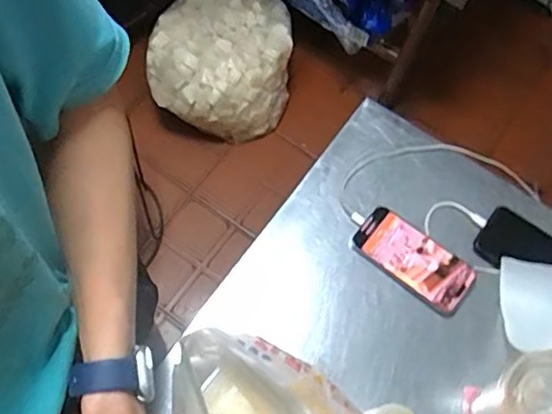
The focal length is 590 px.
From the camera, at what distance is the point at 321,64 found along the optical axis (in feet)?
5.713

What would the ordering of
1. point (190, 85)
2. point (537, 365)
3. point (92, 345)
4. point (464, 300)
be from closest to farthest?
point (92, 345)
point (537, 365)
point (464, 300)
point (190, 85)

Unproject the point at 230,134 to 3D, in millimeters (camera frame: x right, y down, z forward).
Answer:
(-126, -199, 1613)

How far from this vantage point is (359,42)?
155.5cm

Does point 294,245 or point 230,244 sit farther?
point 230,244

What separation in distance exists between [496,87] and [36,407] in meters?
1.744

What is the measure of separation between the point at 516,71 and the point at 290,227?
4.487ft

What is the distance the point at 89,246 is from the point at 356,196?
435mm

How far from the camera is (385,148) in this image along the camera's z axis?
798mm

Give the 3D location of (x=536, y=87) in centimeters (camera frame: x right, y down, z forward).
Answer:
(76.6, -35.3, 182.8)

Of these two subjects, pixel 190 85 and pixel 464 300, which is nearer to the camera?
pixel 464 300

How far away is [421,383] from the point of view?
0.689m

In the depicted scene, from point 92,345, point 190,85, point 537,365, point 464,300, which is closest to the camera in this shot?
point 92,345

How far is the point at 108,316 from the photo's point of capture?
39.7 cm

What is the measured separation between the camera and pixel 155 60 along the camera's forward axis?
4.818ft

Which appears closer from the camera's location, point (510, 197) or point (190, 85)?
point (510, 197)

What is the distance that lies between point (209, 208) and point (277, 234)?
82.7cm

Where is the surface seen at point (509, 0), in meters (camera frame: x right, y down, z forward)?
(0.697, -0.620, 1.854)

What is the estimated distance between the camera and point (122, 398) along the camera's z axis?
0.388 meters

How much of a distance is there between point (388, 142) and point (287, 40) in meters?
0.825

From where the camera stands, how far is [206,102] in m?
1.486

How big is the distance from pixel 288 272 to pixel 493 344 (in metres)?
0.251

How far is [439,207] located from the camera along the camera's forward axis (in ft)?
2.535
